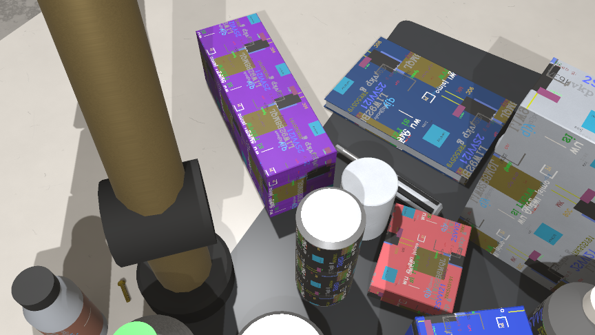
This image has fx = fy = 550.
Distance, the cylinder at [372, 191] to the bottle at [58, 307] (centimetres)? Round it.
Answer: 27
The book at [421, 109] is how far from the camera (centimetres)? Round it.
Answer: 62
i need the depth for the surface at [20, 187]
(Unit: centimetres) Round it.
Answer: 58
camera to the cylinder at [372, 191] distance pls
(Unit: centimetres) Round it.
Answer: 49
